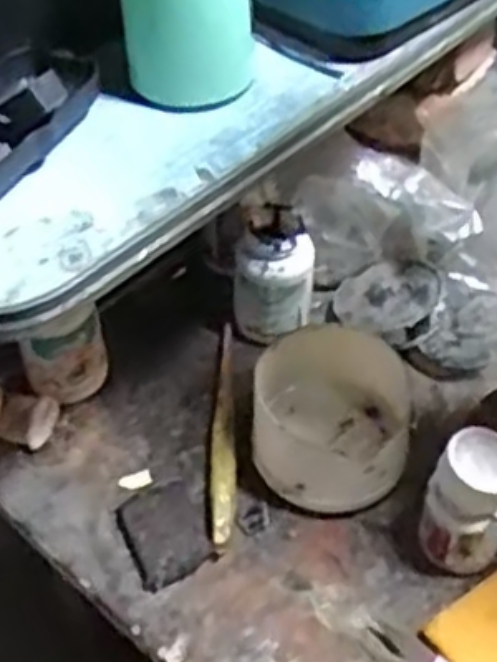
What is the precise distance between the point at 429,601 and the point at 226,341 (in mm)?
203

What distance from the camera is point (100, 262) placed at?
42.7cm

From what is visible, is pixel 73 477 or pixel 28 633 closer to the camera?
pixel 73 477

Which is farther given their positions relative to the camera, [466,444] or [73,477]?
[73,477]

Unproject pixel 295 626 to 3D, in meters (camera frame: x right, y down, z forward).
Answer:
(0.024, 0.152, 0.516)

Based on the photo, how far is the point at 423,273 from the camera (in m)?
0.644

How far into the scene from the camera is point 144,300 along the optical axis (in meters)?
0.689

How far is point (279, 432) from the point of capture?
1.733 ft

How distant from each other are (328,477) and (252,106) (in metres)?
0.201

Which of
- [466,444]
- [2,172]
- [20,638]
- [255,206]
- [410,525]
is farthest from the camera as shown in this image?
[20,638]

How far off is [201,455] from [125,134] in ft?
0.662

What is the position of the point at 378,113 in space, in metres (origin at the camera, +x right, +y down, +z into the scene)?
(0.088, -0.147, 0.652)

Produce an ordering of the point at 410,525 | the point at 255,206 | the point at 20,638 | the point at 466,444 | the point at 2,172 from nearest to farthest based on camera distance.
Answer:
the point at 2,172 → the point at 466,444 → the point at 410,525 → the point at 255,206 → the point at 20,638

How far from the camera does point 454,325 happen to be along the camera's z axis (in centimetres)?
63.3

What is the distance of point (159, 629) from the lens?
515 millimetres

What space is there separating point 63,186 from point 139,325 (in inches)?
9.64

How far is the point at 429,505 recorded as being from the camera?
0.511 m

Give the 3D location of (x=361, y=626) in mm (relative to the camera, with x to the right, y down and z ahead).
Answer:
(58, 152, 514)

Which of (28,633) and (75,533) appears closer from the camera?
(75,533)

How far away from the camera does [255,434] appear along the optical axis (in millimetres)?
567

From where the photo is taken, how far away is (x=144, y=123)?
1.595 feet

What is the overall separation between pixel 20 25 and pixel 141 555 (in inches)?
11.09

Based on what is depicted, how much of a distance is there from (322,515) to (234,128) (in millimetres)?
220
